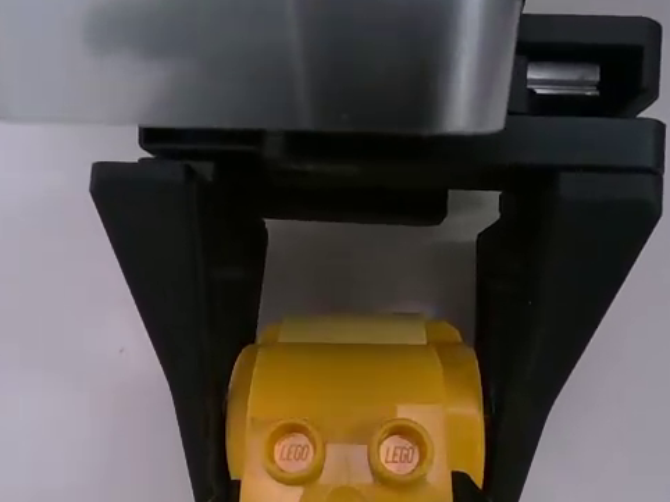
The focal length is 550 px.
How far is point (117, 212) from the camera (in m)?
0.093
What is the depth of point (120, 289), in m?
0.162
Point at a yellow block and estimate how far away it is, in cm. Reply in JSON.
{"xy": [345, 433], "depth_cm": 8.3}
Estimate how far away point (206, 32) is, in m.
0.053
